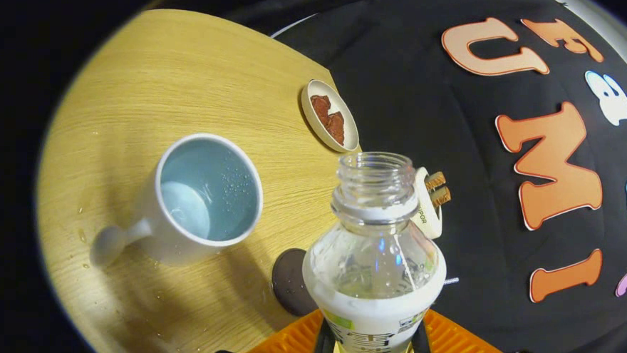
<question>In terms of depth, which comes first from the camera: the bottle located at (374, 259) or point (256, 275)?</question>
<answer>the bottle located at (374, 259)</answer>
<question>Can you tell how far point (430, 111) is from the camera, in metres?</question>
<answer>around 0.585m</answer>
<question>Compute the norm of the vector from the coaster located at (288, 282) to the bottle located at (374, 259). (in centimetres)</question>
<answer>around 24.6cm</answer>
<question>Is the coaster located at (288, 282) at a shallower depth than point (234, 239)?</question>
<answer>nope</answer>
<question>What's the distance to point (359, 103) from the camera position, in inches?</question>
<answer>around 27.7in</answer>
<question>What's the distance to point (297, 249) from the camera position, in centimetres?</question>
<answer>around 32.5cm</answer>
